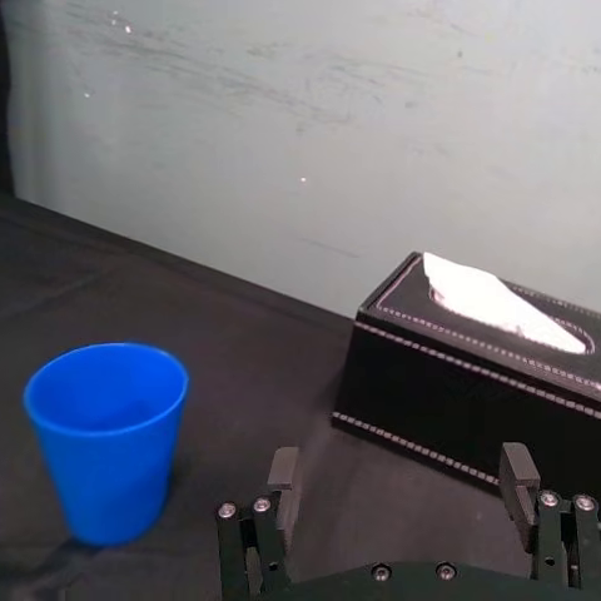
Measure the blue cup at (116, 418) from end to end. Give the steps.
True span ≈ 9.2 cm
Endpoints: (89, 346), (154, 519)
Apparent span = √((154 − 89)² + (519 − 346)²) = 185 px
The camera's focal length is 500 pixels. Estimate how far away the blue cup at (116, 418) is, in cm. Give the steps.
Distance from the camera = focal length × true span / apparent span = 500 × 9.2 / 185 = 24.9 cm
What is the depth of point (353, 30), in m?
0.618
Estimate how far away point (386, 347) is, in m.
0.301
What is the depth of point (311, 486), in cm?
29.4
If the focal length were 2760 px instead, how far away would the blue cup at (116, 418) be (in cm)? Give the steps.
Distance from the camera = focal length × true span / apparent span = 2760 × 9.2 / 185 = 137.3 cm
